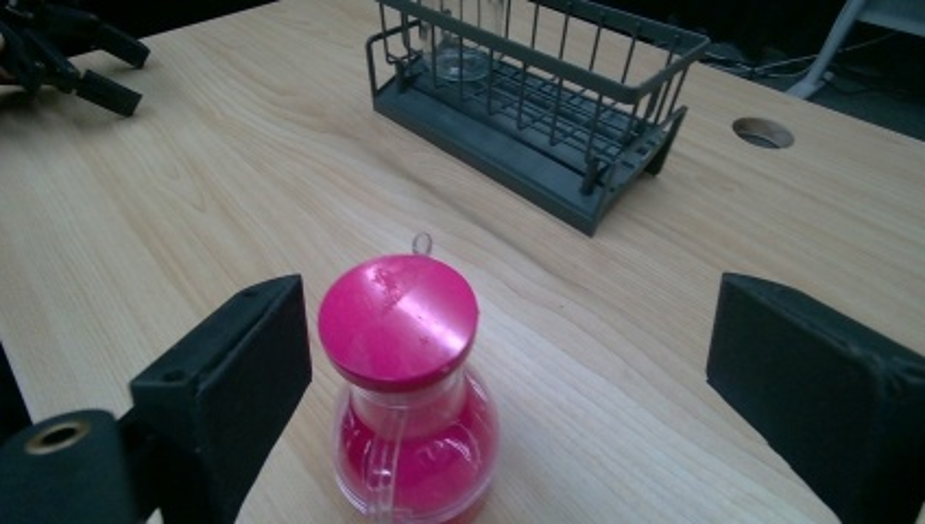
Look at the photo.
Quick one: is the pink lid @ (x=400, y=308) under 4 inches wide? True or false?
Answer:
true
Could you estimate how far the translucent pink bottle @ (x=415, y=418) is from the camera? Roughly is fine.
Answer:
14 centimetres
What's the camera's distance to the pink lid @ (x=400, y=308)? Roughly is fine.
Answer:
13 centimetres
